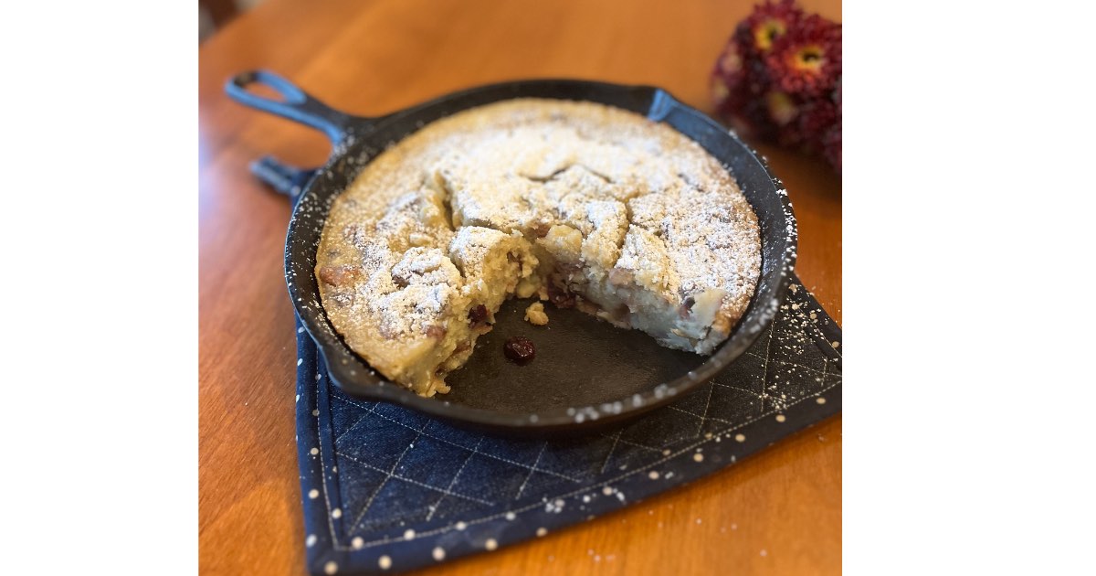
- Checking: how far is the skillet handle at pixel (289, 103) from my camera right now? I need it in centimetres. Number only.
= 51.3
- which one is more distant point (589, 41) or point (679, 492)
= point (589, 41)
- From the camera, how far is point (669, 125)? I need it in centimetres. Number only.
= 48.6
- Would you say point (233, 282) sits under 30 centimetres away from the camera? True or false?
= False
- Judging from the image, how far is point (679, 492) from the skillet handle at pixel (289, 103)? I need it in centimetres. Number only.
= 31.8
